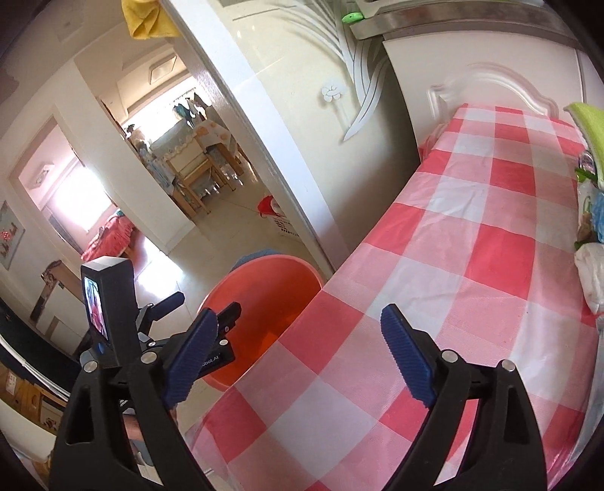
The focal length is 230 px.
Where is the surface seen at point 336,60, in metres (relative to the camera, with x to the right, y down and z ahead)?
(0.079, -0.388, 0.364)

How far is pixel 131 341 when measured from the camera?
0.125 m

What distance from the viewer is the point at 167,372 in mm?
62

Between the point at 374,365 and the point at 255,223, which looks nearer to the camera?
the point at 374,365

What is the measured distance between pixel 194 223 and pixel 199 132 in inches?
36.79

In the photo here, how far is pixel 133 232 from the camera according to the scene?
11.283 ft

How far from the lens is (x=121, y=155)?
1461 mm

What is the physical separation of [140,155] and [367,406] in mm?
2569

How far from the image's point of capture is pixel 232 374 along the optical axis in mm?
313

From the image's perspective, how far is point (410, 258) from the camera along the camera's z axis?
0.559 feet

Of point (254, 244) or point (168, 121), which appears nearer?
point (254, 244)

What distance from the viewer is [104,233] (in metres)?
2.816

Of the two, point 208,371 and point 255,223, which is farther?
point 255,223

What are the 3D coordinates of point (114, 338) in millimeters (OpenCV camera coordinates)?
(-126, 63, 111)

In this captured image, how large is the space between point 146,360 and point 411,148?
0.750 metres

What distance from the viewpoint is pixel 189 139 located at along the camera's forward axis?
1.737m

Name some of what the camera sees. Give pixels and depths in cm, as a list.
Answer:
- checked tabletop [471, 241]: 14.7 cm

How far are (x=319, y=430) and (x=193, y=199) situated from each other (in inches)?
95.98
